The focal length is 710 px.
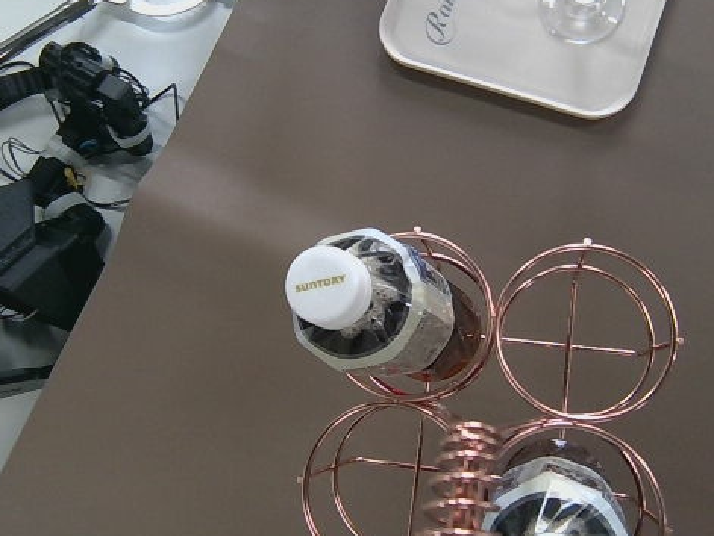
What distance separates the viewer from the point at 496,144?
1.908 feet

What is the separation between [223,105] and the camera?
2.088 feet

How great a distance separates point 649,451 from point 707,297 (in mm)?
127

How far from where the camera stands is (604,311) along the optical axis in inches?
21.60

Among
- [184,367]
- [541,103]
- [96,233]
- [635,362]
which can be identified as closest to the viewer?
[635,362]

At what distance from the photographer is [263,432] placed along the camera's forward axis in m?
0.59

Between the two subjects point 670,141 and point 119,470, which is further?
point 119,470

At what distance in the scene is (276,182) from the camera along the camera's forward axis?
618mm

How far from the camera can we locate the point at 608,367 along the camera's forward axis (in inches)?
21.39

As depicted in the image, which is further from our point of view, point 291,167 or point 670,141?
point 291,167

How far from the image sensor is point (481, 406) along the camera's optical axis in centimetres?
56.1

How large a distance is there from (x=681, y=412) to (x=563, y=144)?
23.0 cm

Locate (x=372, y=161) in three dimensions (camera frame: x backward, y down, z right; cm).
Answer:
(-60.2, -9.1, 1.3)

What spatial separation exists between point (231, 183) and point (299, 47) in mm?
135

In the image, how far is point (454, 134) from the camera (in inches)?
23.23

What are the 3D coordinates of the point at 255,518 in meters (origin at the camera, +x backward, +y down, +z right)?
(-0.587, 0.208, -0.084)

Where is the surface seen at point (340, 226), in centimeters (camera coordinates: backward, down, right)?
(-60.2, -3.6, -1.4)

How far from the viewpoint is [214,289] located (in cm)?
61.8

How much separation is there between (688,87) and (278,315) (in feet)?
1.26

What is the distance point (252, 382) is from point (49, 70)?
1.287 feet

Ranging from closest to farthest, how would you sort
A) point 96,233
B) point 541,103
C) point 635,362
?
point 635,362 < point 541,103 < point 96,233

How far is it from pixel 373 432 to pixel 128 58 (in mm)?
485

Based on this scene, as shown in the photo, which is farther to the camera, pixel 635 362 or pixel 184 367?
pixel 184 367
